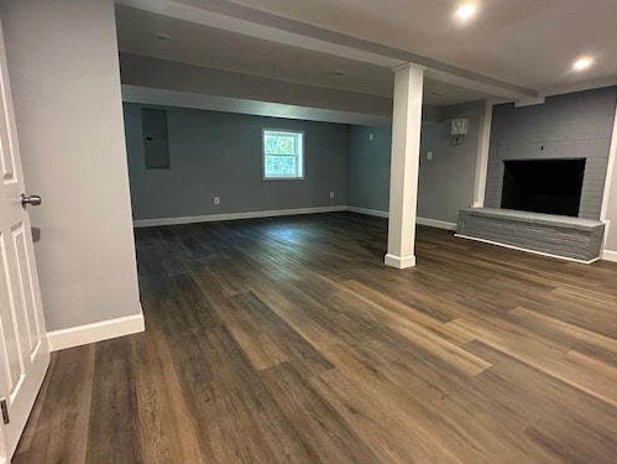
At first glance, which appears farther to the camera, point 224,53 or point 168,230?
point 168,230

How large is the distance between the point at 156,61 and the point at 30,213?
2387 millimetres

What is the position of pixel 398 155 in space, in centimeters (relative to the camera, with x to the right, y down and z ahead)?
(95, -81, 319)

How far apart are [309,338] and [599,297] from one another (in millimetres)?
2526

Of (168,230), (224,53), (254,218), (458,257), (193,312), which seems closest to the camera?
(193,312)

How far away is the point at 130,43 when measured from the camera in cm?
290

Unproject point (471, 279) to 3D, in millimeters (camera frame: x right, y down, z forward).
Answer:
(1606, 455, 2999)

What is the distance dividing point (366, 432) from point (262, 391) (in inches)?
20.4

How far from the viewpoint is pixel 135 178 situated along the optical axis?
210 inches

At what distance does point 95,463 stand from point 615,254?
5103 millimetres

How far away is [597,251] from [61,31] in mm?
5394

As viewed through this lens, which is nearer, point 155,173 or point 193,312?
point 193,312

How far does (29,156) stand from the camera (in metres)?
1.69

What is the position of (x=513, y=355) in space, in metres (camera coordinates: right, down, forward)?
(1.19, 0.71, 1.77)

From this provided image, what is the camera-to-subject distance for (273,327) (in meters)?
2.12

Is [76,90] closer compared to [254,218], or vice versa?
[76,90]

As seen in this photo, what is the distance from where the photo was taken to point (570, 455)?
1156 mm

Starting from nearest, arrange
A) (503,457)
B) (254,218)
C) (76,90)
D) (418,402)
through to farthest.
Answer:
(503,457), (418,402), (76,90), (254,218)

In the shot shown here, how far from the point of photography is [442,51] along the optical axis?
9.39ft

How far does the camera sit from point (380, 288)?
2.77 m

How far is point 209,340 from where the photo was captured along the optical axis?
197 cm

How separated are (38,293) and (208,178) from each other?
4486 millimetres

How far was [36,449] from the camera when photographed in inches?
48.6
